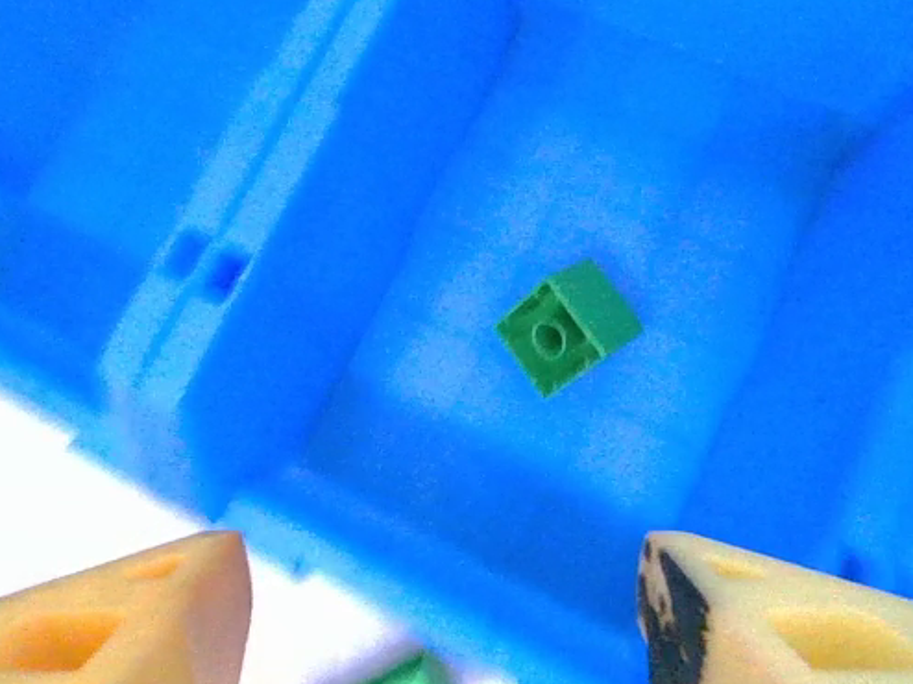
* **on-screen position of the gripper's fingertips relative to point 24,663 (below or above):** above
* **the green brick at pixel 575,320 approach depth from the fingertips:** 5.7 inches
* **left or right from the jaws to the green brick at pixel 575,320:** right
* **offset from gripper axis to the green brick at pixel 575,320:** right 1.8 inches, down 1.6 inches
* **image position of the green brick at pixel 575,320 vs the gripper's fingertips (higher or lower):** higher
